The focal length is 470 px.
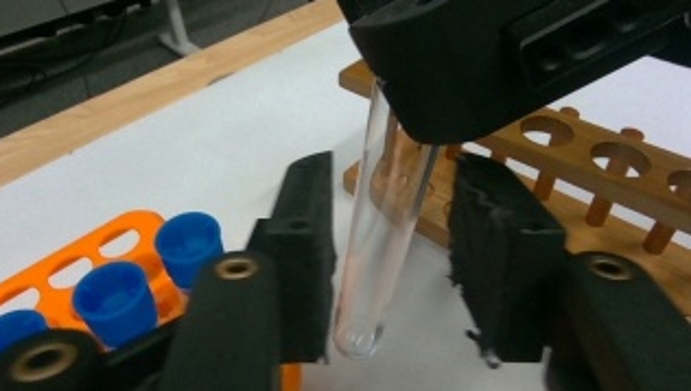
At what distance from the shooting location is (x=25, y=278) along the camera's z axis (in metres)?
0.201

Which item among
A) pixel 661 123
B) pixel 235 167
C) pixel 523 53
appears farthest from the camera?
pixel 661 123

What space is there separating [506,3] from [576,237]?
22.0cm

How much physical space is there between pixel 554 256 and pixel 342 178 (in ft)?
0.800

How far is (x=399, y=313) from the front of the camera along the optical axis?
239 millimetres

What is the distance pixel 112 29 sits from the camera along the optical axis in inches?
74.92

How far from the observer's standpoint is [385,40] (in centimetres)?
6.4

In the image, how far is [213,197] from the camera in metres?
0.304

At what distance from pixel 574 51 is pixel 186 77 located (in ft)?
1.446

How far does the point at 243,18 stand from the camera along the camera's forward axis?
195.0cm

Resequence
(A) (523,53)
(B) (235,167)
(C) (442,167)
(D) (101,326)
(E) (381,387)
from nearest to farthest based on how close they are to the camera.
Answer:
(A) (523,53), (D) (101,326), (E) (381,387), (C) (442,167), (B) (235,167)

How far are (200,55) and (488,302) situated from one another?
0.468 metres

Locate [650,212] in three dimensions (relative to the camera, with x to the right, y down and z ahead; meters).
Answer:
(0.113, 0.006, 0.173)

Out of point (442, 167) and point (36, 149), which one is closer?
point (442, 167)

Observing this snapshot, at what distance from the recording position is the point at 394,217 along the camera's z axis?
0.328 feet

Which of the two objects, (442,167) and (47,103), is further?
(47,103)

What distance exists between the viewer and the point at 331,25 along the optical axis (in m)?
0.521

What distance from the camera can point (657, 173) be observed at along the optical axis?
18.1 centimetres

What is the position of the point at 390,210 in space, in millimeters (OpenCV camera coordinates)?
(9, 3, 99)

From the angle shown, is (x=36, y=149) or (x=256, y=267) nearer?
(x=256, y=267)

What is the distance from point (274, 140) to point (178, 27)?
4.982ft

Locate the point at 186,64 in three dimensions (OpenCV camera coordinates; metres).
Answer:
(-0.159, -0.132, 0.471)

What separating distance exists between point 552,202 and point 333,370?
0.501 ft
